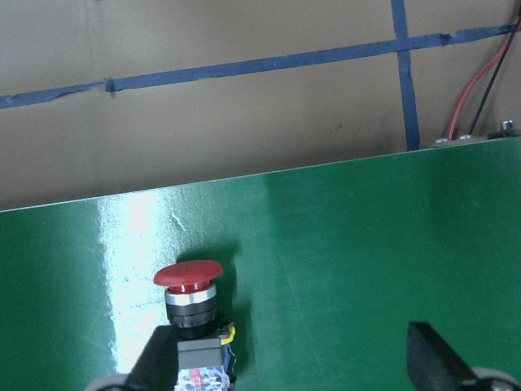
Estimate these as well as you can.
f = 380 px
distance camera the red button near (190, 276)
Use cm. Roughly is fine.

22 centimeters

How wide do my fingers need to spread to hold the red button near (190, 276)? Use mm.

19 millimeters

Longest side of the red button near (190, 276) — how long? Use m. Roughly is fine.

0.04 meters

